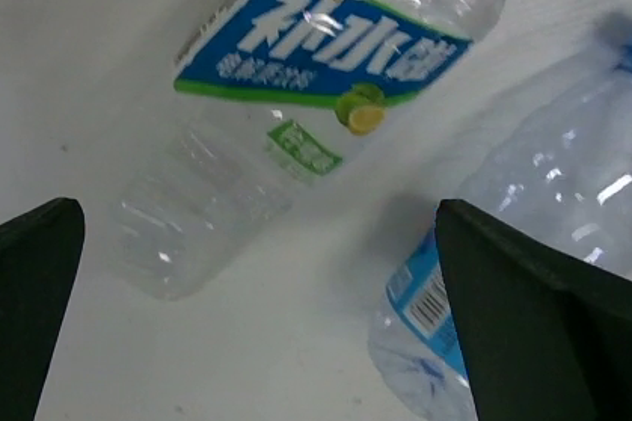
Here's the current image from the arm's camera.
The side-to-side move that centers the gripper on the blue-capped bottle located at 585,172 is 11.5 centimeters to the right.
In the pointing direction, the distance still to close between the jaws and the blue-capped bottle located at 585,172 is 4.3 centimeters.
